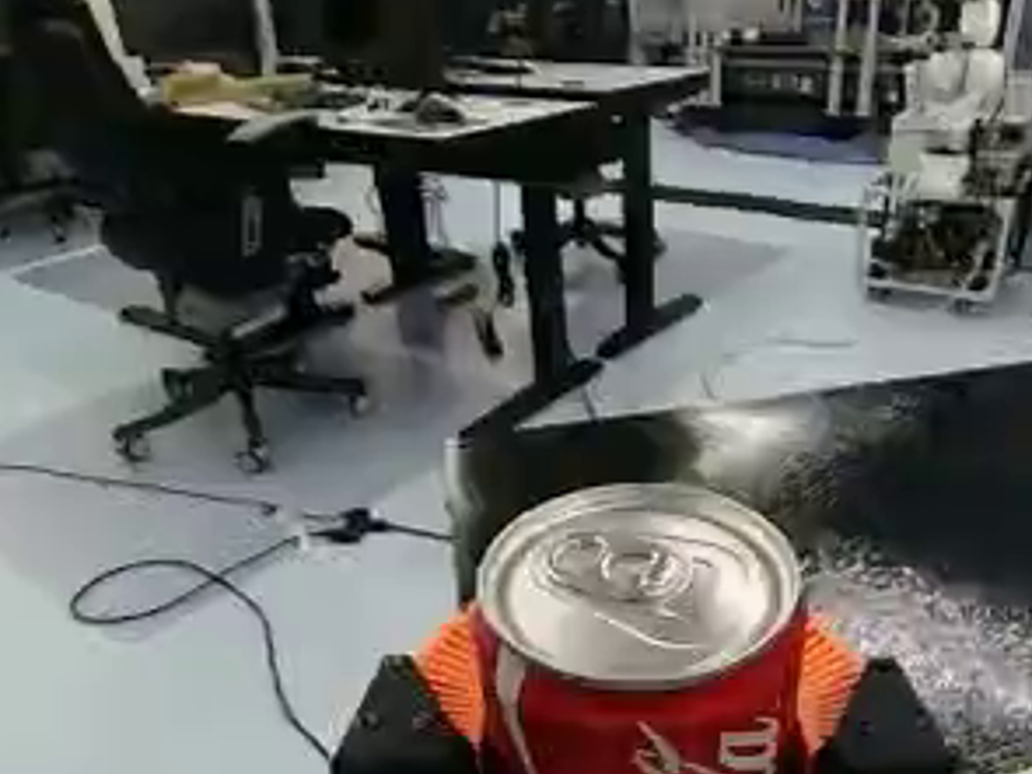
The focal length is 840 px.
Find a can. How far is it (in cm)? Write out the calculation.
Position in the image: (634, 621)
Endpoints: (495, 763), (781, 763)
Size in pixels = 781 − 495 = 286 px
Real size ≈ 4.7 cm
Distance from the camera = focal length × real size ÷ size in pixels = 840 × 4.7 ÷ 286 = 13.8 cm
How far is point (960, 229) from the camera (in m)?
2.85
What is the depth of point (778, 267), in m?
3.46
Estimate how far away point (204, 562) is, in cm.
174.3
